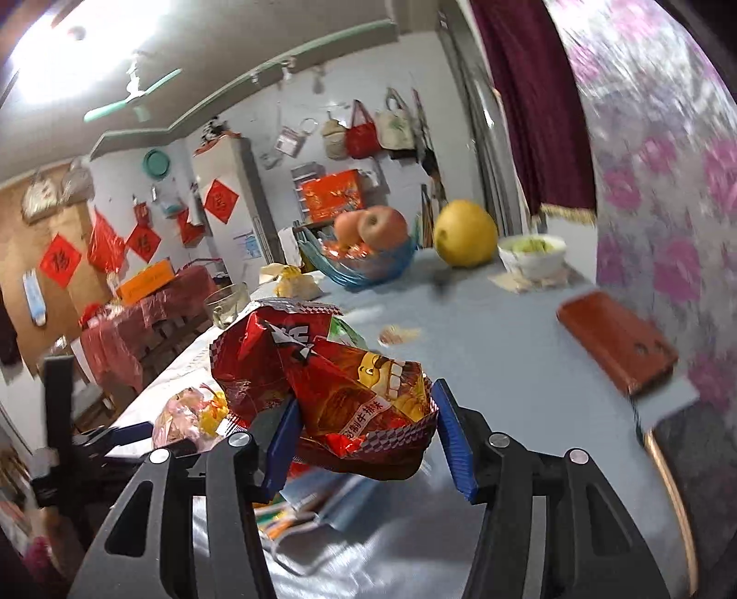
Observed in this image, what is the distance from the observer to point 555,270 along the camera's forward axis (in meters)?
0.341

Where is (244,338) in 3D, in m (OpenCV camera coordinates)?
(-0.050, 0.010, 0.105)

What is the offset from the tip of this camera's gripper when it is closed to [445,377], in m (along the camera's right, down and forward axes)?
(0.069, 0.023, 0.127)

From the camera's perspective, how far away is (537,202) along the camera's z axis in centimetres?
81.7

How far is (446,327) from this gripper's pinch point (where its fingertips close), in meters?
0.226

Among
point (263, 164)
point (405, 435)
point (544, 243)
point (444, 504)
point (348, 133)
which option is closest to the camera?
point (405, 435)

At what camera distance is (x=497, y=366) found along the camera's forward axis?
9.71 inches

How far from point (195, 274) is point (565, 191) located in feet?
6.691

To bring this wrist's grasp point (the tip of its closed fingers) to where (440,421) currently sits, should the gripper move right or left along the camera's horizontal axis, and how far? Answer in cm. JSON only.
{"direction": "right", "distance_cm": 2.5}

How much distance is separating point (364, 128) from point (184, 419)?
235.8 cm

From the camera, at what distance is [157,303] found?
4.366 feet

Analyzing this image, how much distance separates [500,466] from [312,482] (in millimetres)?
122

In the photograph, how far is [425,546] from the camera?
0.396 ft

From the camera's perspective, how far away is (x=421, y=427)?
0.096 metres

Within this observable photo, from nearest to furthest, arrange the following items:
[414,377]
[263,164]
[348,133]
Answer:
[414,377] → [348,133] → [263,164]

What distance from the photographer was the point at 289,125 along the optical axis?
208.7cm

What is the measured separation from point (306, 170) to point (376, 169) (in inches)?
23.54

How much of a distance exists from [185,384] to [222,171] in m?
2.404

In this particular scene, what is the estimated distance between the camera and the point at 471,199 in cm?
199.0

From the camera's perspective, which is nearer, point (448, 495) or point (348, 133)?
point (448, 495)

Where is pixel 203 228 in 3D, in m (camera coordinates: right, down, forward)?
(-1.762, -0.896, 2.510)

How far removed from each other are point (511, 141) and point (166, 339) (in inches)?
79.13

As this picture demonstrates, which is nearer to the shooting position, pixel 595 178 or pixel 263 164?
pixel 595 178

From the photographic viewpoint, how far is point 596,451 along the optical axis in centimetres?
13.0

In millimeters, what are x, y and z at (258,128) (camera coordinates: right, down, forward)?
(-1067, -1757, 2117)

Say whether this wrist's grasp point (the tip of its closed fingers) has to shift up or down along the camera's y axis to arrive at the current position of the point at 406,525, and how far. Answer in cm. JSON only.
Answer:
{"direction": "down", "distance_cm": 9.2}
